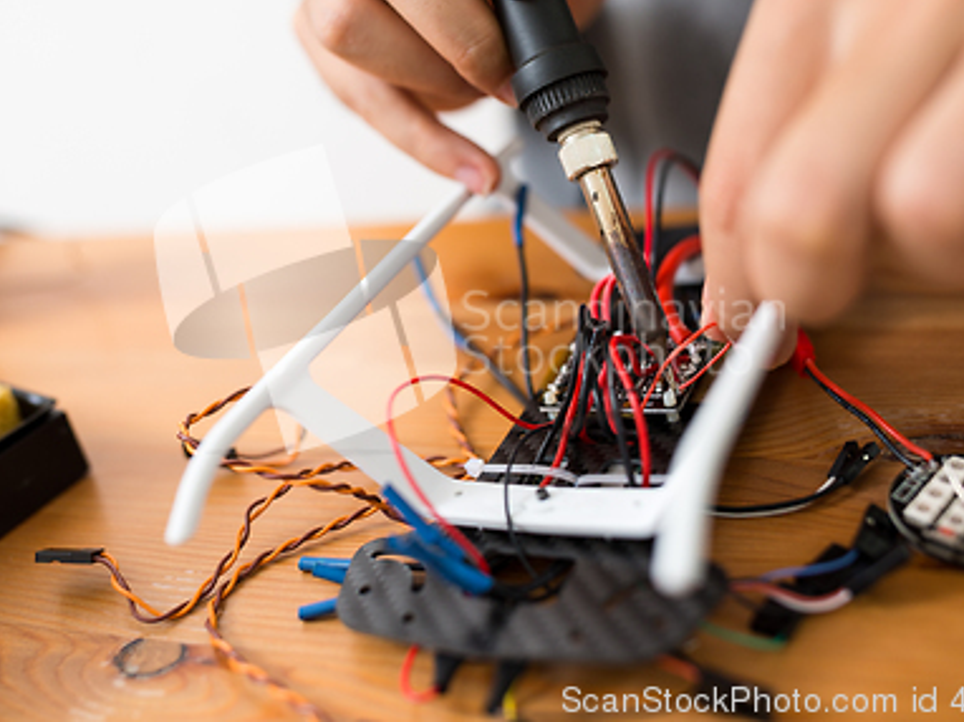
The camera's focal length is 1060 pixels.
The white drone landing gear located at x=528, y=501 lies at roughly 300 mm from the camera.
